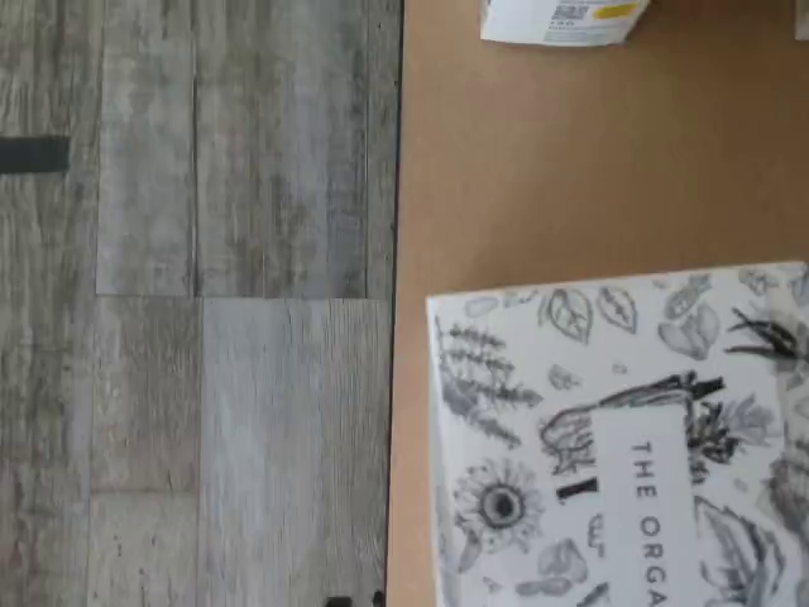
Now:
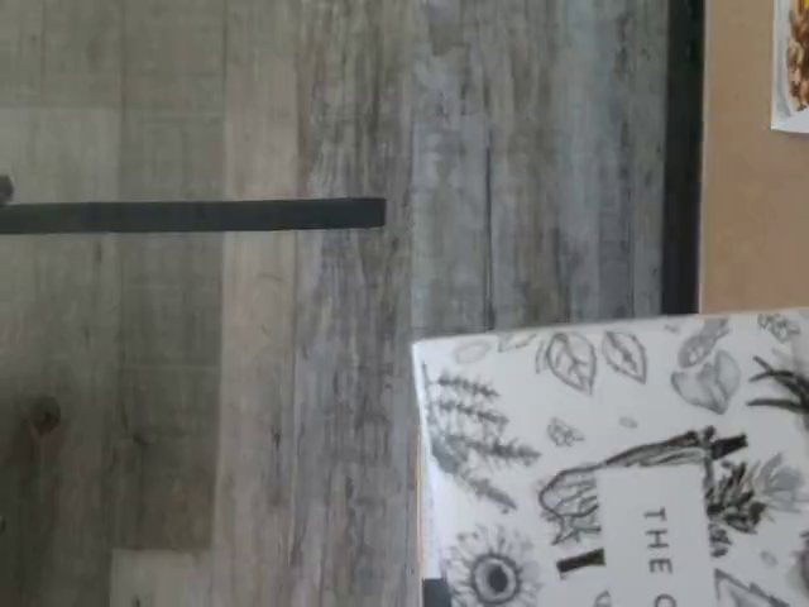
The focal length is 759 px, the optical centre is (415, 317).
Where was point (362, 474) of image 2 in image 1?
[34, 477]
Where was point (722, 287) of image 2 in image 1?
[421, 234]
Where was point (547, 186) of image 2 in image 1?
[266, 124]
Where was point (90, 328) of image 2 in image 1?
out of view
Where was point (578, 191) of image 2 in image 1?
[303, 131]
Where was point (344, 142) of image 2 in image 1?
[21, 68]
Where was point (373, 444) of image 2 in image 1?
[48, 439]
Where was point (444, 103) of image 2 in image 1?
[142, 21]
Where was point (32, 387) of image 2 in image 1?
out of view
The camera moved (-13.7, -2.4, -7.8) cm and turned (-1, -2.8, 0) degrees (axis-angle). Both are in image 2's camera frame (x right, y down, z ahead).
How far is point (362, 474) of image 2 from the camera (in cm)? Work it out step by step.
Same point in image 1: (34, 477)
Lens distortion: small
With the camera's turn undone = (34, 477) rotated by (1, 2.8, 0) degrees = (81, 460)
Parallax in x = 81 - 362 = -281 px
Pixels from centre = 81 - 415 = -334 px
Depth = (focal length × move right - pixels from centre × move ahead) / parallax = (759 × (-13.7) - (-334) × (-7.8)) / (-281) = (-10398.3 - 2605.2) / (-281) = -13003.5 / (-281) = 46.3 cm
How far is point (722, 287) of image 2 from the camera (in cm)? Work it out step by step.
Same point in image 1: (421, 234)
Lens distortion: small
With the camera's turn undone = (421, 234) rotated by (1, 2.8, 0) degrees = (458, 220)
Parallax in x = 458 - 722 = -264 px
Pixels from centre = 458 - 415 = 43 px
Depth = (focal length × move right - pixels from centre × move ahead) / parallax = (759 × (-13.7) - 43 × (-7.8)) / (-264) = (-10398.3 - (-335.4)) / (-264) = -10062.9 / (-264) = 38.1 cm
